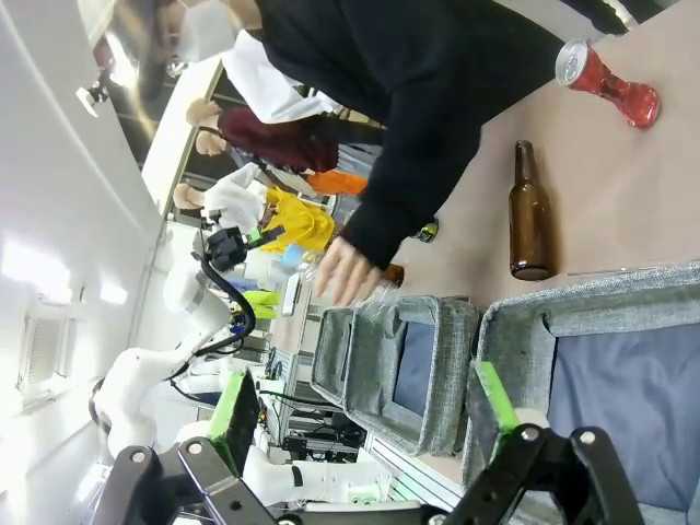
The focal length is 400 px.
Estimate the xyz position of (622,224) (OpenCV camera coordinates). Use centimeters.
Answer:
(28.8, -4.8, 35.1)

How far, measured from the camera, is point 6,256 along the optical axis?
1.706 metres

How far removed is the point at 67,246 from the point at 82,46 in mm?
1497

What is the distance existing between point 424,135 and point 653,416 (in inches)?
16.30

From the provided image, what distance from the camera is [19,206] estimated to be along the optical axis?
1770 millimetres

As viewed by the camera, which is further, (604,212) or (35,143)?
(35,143)

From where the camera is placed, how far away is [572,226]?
0.425m

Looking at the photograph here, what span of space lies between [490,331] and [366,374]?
0.384 m

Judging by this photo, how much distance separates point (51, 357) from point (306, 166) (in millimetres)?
2389

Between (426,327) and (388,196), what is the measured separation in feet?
0.912

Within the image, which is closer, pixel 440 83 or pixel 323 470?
pixel 440 83

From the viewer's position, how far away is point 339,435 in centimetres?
241.9

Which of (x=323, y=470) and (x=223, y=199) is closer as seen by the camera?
(x=323, y=470)

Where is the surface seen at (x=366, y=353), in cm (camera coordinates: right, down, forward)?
(3.1, 16.3, 76.0)

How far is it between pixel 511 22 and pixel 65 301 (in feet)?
10.813

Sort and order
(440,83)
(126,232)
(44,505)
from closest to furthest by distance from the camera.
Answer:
(440,83), (44,505), (126,232)

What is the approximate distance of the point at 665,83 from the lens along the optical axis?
299 millimetres

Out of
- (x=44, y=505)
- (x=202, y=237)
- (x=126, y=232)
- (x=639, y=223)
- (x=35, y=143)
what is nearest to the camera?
(x=639, y=223)

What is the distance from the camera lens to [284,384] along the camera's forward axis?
2497 mm

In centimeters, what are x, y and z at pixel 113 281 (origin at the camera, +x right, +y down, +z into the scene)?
(-244.4, 12.2, 359.4)

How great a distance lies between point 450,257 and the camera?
69.0 cm

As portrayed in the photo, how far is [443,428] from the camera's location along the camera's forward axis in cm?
47.7

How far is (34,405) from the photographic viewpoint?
209.6 centimetres
